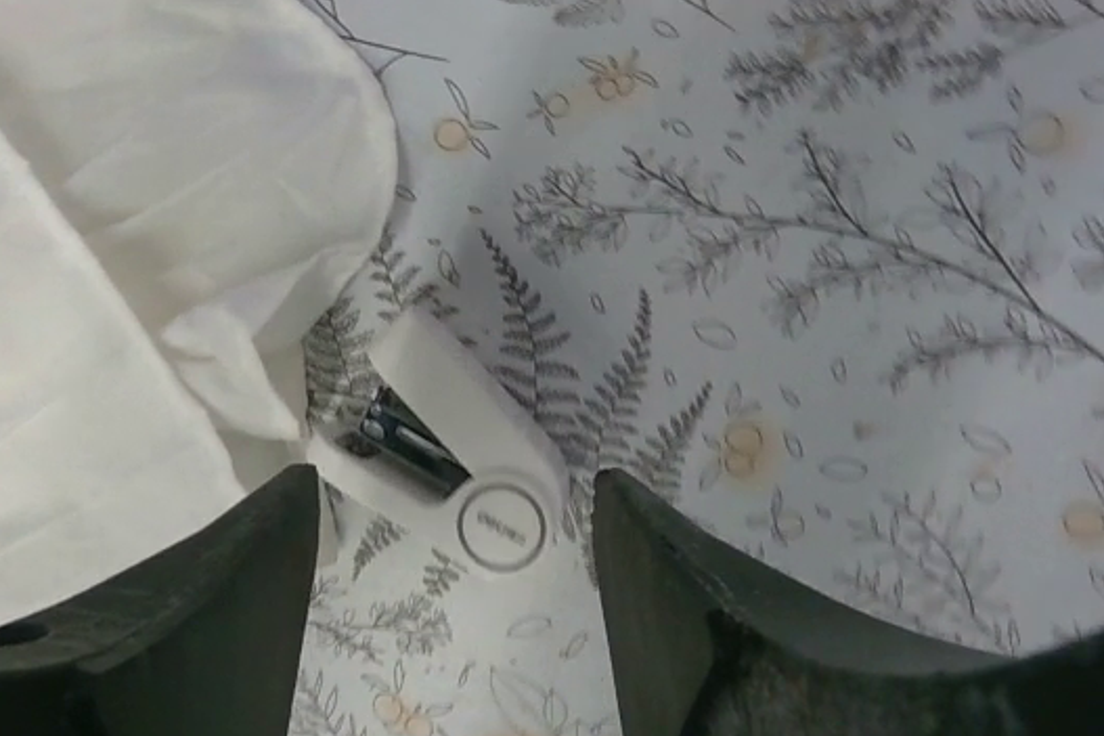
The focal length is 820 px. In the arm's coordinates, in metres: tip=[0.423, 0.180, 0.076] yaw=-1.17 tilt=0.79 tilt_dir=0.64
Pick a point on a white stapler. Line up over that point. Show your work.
White stapler: at (447, 458)
Where the gripper would land: (498, 442)
Gap right in the picture ≈ -0.013 m
Gap up in the picture ≈ -0.005 m
Picture right, in the arm's axes = (cos(yaw), sin(yaw)) = (cos(-1.17), sin(-1.17)) = (0.390, -0.921)
Picture up, in the arm's axes = (-sin(yaw), cos(yaw)) = (0.921, 0.390)
Move = gap right × picture right + gap up × picture up = -0.013 × (0.390, -0.921) + (-0.005) × (0.921, 0.390) = (-0.010, 0.010) m
New position = tip + move = (0.423, 0.180) + (-0.010, 0.010) = (0.413, 0.190) m
Length of the move = √((-0.010)² + 0.010²) = 0.014 m
Lined up before the move (within 0.02 m)? 0.014 < 0.02, so yes
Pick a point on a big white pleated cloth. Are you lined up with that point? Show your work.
Big white pleated cloth: at (84, 168)
Where the gripper would land: (498, 442)
Gap right in the picture ≈ -0.102 m
Gap up in the picture ≈ 0.065 m
Picture right, in the arm's axes = (cos(yaw), sin(yaw)) = (cos(-1.17), sin(-1.17)) = (0.390, -0.921)
Picture up, in the arm's axes = (-sin(yaw), cos(yaw)) = (0.921, 0.390)
Move = gap right × picture right + gap up × picture up = -0.102 × (0.390, -0.921) + 0.065 × (0.921, 0.390) = (0.020, 0.119) m
New position = tip + move = (0.423, 0.180) + (0.020, 0.119) = (0.443, 0.299) m
Length of the move = √(0.020² + 0.119²) = 0.121 m
Lined up (within 0.02 m)? 0.121 ≥ 0.02, so no
